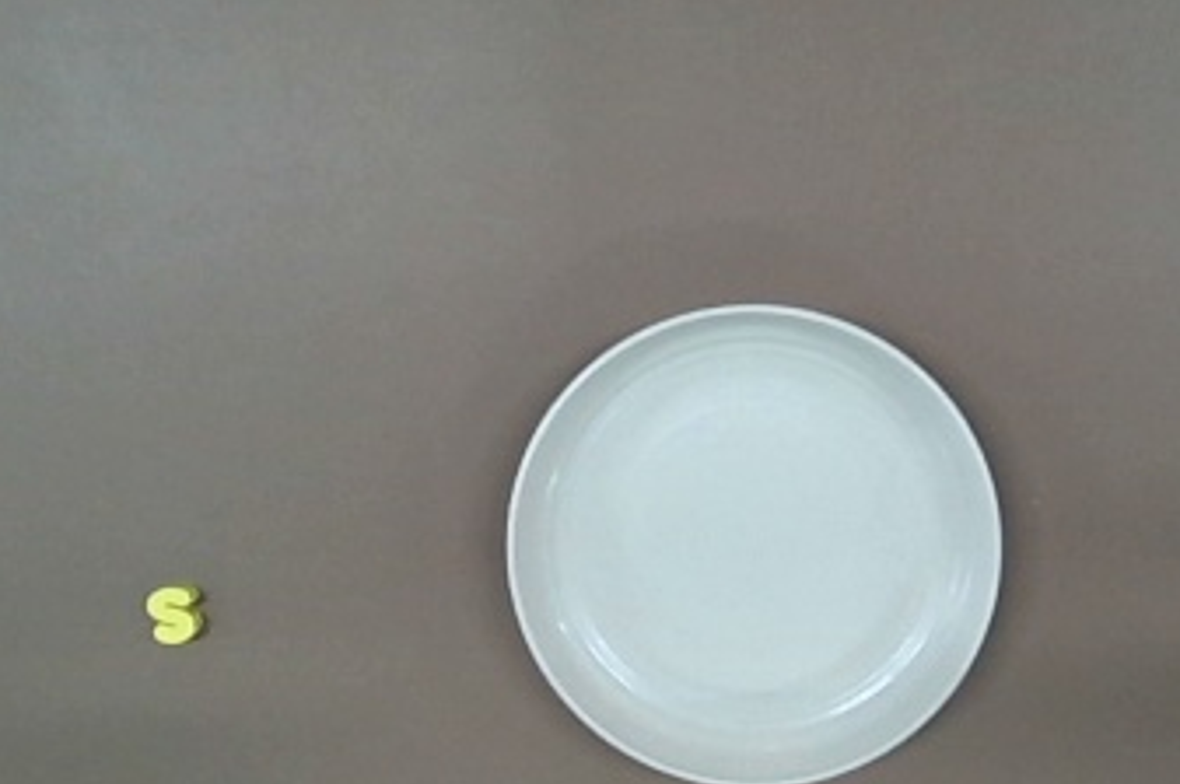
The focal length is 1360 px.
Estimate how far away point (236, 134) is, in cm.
55.3
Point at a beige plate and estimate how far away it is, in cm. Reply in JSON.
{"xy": [754, 547], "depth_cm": 56.1}
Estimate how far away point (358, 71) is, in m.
0.548
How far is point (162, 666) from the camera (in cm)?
58.5
